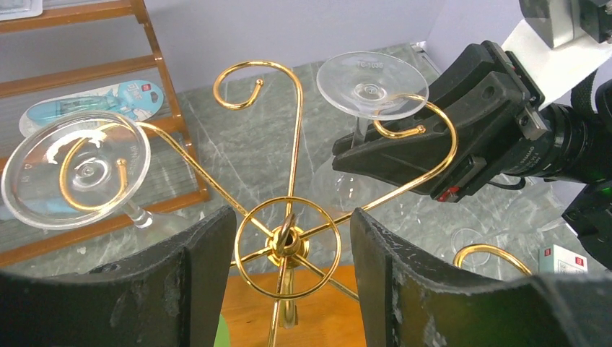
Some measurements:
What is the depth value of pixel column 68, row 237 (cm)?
Around 45.4 cm
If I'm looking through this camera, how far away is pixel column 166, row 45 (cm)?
Around 54.9 cm
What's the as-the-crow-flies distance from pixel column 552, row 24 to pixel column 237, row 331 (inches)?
Around 17.3 in
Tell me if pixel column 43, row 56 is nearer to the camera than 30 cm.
No
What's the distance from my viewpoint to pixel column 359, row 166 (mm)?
Around 236 mm
